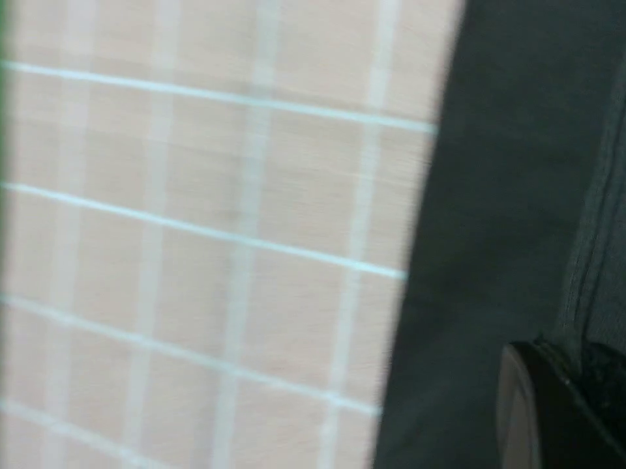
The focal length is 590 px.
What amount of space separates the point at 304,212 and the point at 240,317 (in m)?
0.044

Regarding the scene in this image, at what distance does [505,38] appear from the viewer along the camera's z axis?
0.517ft

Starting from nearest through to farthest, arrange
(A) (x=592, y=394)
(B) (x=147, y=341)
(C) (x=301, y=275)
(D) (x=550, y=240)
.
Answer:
(A) (x=592, y=394) < (D) (x=550, y=240) < (C) (x=301, y=275) < (B) (x=147, y=341)

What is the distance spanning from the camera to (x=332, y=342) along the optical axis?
7.42 inches

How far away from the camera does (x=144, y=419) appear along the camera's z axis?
22.0 cm

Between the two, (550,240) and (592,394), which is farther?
(550,240)

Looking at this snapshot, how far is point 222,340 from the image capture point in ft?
0.669

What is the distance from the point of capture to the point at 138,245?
0.699 feet

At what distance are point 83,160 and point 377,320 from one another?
0.400ft

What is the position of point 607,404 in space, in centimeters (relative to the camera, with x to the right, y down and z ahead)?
(4.7, 2.7, 9.3)

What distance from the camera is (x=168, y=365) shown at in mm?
214

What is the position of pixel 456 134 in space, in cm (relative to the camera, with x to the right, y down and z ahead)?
(4.1, -2.8, 16.5)

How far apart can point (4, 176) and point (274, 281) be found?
0.391 feet

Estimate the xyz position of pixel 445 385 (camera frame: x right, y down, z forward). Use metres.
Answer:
(0.039, 0.045, 0.173)

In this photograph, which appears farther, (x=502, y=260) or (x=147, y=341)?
(x=147, y=341)

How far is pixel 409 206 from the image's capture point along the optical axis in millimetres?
174

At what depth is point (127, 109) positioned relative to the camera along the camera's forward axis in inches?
8.21

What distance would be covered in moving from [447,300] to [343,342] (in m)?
0.037

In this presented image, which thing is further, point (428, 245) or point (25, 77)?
point (25, 77)

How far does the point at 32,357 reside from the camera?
0.238 meters

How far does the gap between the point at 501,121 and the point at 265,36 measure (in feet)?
0.255

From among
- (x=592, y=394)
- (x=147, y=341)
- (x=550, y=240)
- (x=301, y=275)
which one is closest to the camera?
(x=592, y=394)

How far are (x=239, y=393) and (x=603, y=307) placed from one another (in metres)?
0.119
